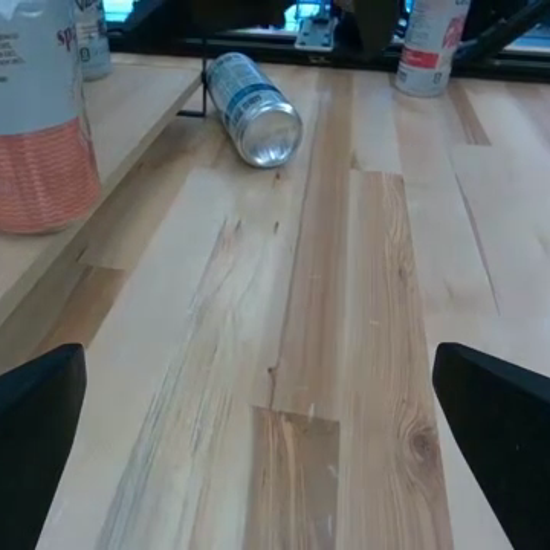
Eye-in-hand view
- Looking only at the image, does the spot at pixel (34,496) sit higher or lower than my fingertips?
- lower
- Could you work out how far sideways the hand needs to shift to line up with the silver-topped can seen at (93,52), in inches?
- 4.9 in left
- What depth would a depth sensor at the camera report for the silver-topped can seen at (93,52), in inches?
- roughly 17.9 in
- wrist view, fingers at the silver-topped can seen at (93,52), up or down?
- up
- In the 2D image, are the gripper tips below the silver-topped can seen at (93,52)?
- yes
